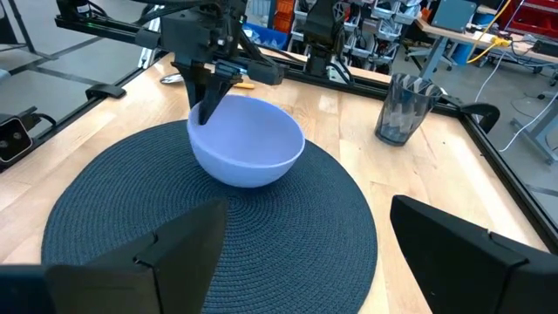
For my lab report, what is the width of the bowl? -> About 14.2 cm
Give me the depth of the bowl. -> About 42.3 cm
